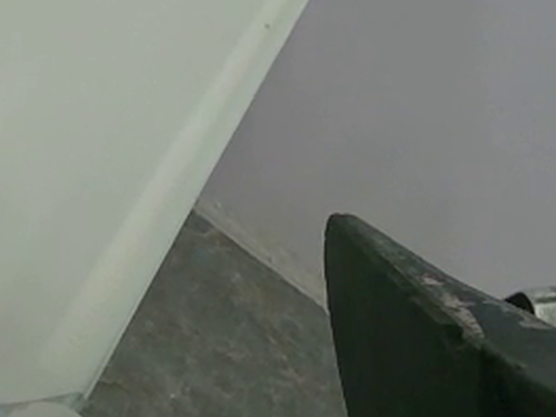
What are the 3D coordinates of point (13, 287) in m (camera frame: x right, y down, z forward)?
(-0.084, 0.026, 0.255)

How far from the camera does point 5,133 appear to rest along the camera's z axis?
0.939ft

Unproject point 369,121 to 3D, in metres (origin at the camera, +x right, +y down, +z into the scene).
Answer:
(0.075, -0.075, 0.714)

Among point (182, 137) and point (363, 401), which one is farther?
point (182, 137)

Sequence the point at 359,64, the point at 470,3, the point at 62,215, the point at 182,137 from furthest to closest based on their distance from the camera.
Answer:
the point at 359,64, the point at 470,3, the point at 182,137, the point at 62,215

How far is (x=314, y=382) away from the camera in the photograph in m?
0.774

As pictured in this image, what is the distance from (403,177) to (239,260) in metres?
0.174

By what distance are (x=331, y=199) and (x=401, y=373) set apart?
2.175 feet

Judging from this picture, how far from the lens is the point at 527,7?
626 mm

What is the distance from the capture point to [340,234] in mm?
142

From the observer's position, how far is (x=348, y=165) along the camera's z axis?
0.748m

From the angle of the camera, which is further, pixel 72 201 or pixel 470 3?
pixel 470 3

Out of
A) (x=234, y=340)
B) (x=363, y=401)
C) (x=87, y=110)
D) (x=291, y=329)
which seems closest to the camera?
(x=363, y=401)

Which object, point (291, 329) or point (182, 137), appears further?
point (291, 329)

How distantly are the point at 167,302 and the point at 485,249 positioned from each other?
0.934ft

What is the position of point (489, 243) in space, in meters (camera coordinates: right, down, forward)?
(0.181, 0.029, 0.767)

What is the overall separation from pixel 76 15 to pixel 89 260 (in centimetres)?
12.2

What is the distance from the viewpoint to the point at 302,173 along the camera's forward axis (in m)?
0.763

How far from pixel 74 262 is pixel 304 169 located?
0.496m

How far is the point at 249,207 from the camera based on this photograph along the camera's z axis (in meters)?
0.802

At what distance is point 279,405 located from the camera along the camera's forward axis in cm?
73.3

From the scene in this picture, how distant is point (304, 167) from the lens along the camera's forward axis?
2.492 ft

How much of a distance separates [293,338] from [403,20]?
310 millimetres
